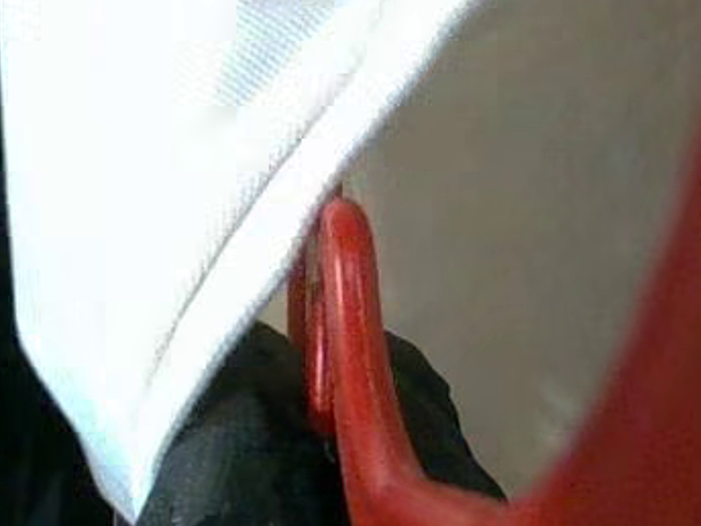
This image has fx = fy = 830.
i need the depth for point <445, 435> roughly 7.6 cm
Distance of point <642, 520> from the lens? roughly 7.1 cm
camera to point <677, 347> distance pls roughly 7.7 cm
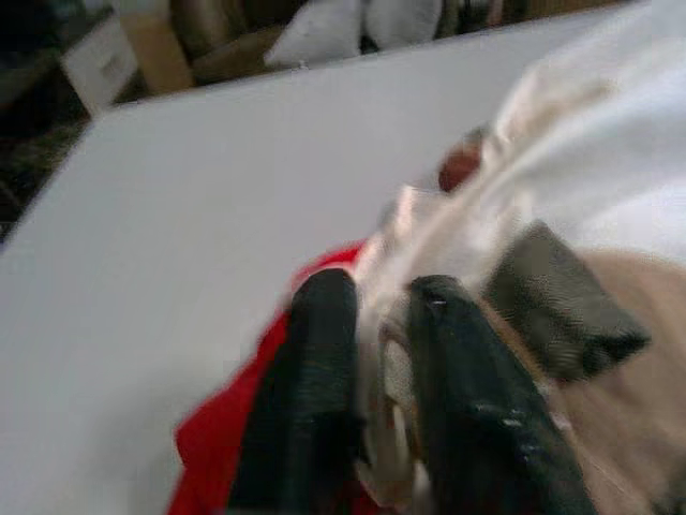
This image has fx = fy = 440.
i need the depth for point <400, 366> roughly 8.6 cm
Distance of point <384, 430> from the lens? roughly 7.8 cm
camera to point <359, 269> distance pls roughly 11.5 cm
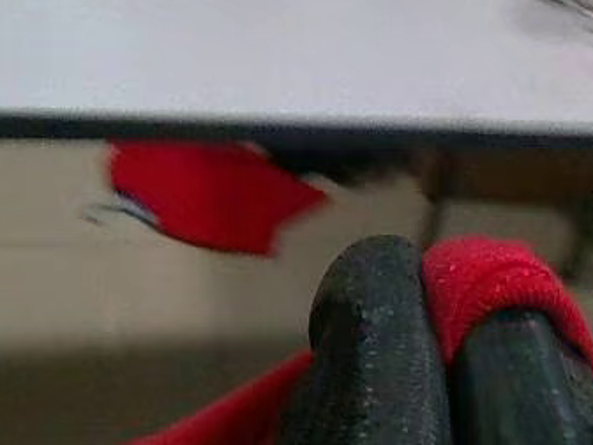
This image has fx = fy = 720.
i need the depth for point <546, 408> roughly 6.0 cm
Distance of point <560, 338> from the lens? roughly 6.7 cm
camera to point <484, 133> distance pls roughly 40.4 cm
